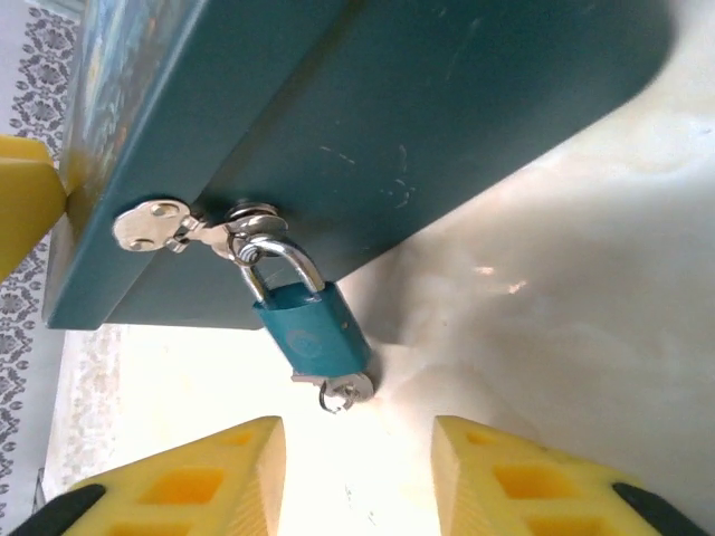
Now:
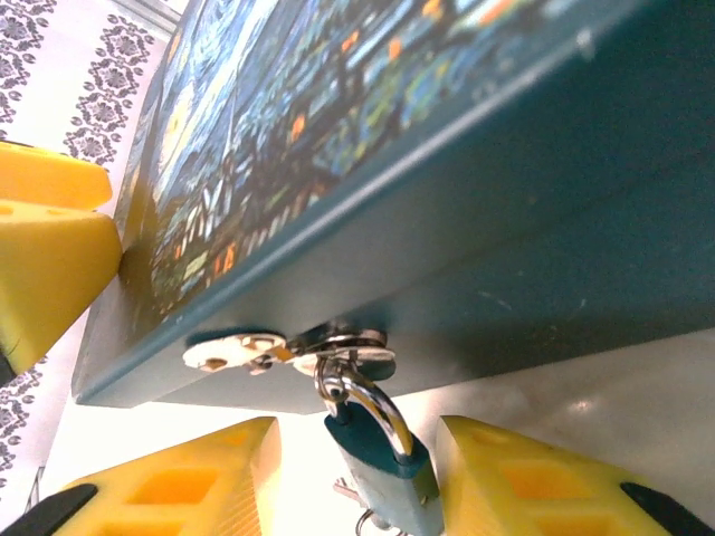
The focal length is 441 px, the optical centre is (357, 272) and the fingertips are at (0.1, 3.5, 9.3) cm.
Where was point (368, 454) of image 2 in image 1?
[291, 309]
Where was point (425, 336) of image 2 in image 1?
[310, 207]
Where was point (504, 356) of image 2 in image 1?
[382, 220]
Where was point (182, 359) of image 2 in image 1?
[115, 238]
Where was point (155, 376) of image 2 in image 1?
[105, 274]
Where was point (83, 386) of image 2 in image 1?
[50, 302]
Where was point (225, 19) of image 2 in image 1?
out of view
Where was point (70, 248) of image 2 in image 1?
[17, 186]
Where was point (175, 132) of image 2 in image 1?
[93, 78]
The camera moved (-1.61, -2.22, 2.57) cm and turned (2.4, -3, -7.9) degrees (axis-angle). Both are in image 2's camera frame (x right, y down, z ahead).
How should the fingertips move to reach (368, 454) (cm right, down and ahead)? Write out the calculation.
In image 1: (291, 309)
Lens distortion: small
Corrected for the turn = (291, 309) rotated by (-2.4, 3, 7.9) degrees = (308, 319)
Disparity in y = 319 − 454 = -135 px
Pixels from centre = 319 − 272 = 47 px
Depth = (focal length × move down − pixels from centre × move ahead) / disparity = (441 × (-2.22) − 47 × 2.57) / (-135) = (-979.02 − 120.79) / (-135) = -1099.81 / (-135) = 8.1 cm
Right of the camera = (x − centre x) × depth / focal length = (368 − 357) × 8.1 / 441 = 0.2 cm
Down from the camera = (y − centre y) × depth / focal length = (454 − 272) × 8.1 / 441 = 3.3 cm
Offset = (right, down, depth) − fingertips = (0.2, 3.3, 8.1) − (0.1, 3.5, 9.3) = (0.1, -0.2, -1.2) cm
Would the fingertips close on that exact spot? yes
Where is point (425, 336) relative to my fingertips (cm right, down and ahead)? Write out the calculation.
In image 1: (310, 207)
Lens distortion: small
Corrected for the turn = (310, 207) rotated by (-2.4, 3, 7.9) degrees = (341, 222)
Disparity in y = 222 − 336 = -114 px
Pixels from centre = 222 − 272 = -50 px
Depth = (focal length × move down − pixels from centre × move ahead) / disparity = (441 × (-2.22) − (-50) × 2.57) / (-114) = (-979.02 − (-128.5)) / (-114) = -850.52 / (-114) = 7.5 cm
Right of the camera = (x − centre x) × depth / focal length = (425 − 357) × 7.5 / 441 = 1.2 cm
Down from the camera = (y − centre y) × depth / focal length = (336 − 272) × 7.5 / 441 = 1.1 cm
Offset = (right, down, depth) − fingertips = (1.2, 1.1, 7.5) − (0.1, 3.5, 9.3) = (1.1, -2.4, -1.8) cm
Would the fingertips close on that exact spot? no
